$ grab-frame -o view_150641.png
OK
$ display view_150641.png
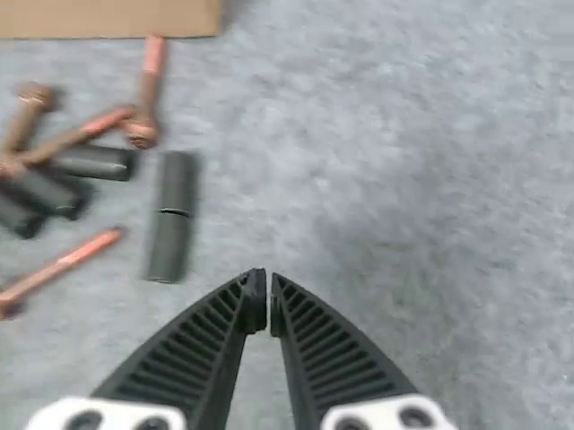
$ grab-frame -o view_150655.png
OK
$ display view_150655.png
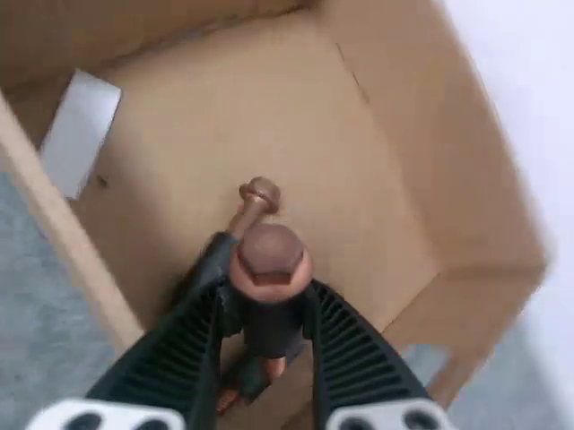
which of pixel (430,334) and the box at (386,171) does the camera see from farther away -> box at (386,171)
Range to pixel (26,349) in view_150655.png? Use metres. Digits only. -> 0.147
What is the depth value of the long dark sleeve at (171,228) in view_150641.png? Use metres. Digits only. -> 0.212
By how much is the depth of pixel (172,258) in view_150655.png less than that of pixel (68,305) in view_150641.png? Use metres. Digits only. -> 0.032
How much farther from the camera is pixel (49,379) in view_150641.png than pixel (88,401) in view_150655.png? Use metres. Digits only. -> 0.126
